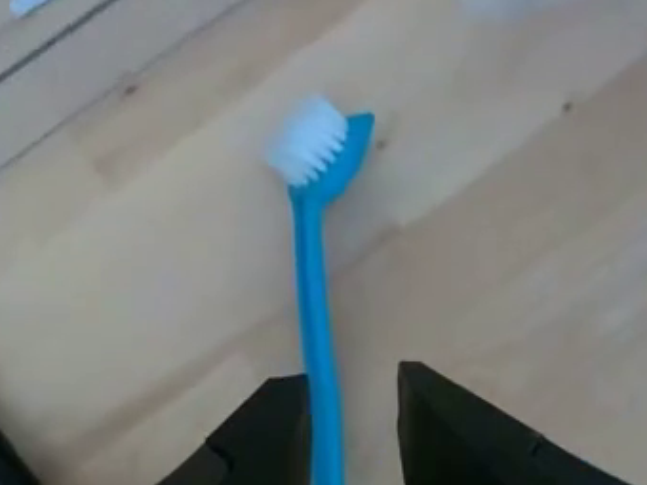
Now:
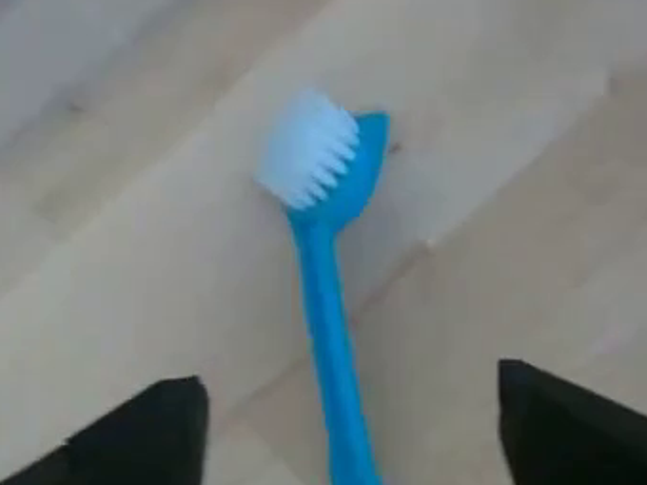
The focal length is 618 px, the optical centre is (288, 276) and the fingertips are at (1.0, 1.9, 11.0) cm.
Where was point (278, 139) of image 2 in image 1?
[283, 130]
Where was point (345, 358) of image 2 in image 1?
[322, 309]
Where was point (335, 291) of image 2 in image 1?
[319, 255]
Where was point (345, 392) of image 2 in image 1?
[319, 337]
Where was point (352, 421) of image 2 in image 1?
[323, 361]
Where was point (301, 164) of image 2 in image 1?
[299, 152]
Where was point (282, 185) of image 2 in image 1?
[284, 167]
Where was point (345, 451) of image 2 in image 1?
[316, 385]
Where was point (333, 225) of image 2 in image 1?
[322, 202]
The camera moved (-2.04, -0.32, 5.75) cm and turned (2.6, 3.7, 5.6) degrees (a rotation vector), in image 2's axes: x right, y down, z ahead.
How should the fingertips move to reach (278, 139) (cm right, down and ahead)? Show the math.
Same point in image 1: (283, 130)
Lens distortion: small
Corrected for the turn = (283, 130) rotated by (-2.6, -3.7, -5.6) degrees = (231, 162)
Disparity in x = 231 - 278 = -47 px
Pixels from centre = 231 - 288 = -57 px
Depth = (focal length * move right - pixels from centre * move ahead) / disparity = (618 * (-2.04) - (-57) * 5.75) / (-47) = (-1260.72 - (-327.75)) / (-47) = -932.97 / (-47) = 19.9 cm
Right of the camera = (x - centre x) * depth / focal length = (278 - 288) * 19.9 / 618 = -0.3 cm
Down from the camera = (y - centre y) * depth / focal length = (139 - 276) * 19.9 / 618 = -4.4 cm
From the fingertips = (right, down, depth) - fingertips = (-0.3, -4.4, 19.9) - (1.0, 1.9, 11.0) = (-1.3, -6.3, 8.9) cm
Between the fingers? no
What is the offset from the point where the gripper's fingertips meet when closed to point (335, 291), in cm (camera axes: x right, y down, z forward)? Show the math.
Same point in image 1: (319, 255)
Lens distortion: small
Corrected for the turn = (319, 255) rotated by (-2.6, -3.7, -5.6) degrees = (278, 282)
Disparity in x = 278 - 335 = -57 px
Pixels from centre = 278 - 288 = -10 px
Depth = (focal length * move right - pixels from centre * move ahead) / disparity = (618 * (-2.04) - (-10) * 5.75) / (-57) = (-1260.72 - (-57.5)) / (-57) = -1203.22 / (-57) = 21.1 cm
Right of the camera = (x - centre x) * depth / focal length = (335 - 288) * 21.1 / 618 = 1.6 cm
Down from the camera = (y - centre y) * depth / focal length = (291 - 276) * 21.1 / 618 = 0.5 cm
From the fingertips = (right, down, depth) - fingertips = (1.6, 0.5, 21.1) - (1.0, 1.9, 11.0) = (0.6, -1.4, 10.1) cm
Between the fingers? no
